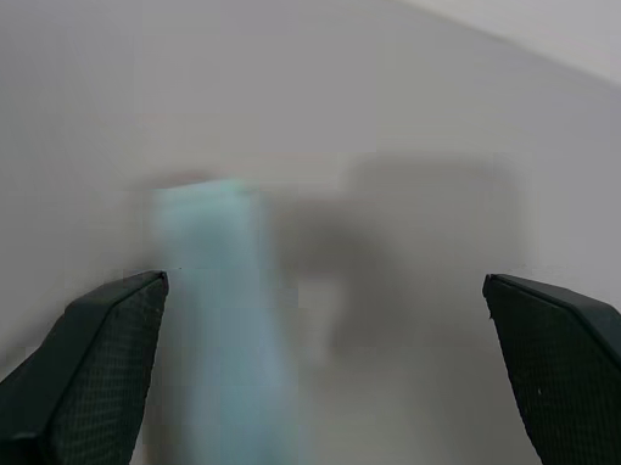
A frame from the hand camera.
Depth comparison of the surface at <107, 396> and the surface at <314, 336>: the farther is the surface at <314, 336>.
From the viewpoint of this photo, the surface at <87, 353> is sixty-three millimetres away.
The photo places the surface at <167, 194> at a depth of one hundred eleven millimetres.
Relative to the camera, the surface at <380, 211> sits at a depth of one hundred twenty-one millimetres.
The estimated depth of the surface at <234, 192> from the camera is one hundred fifteen millimetres.
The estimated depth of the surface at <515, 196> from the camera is one hundred twenty-six millimetres.
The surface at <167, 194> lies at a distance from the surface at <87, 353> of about fifty-five millimetres.
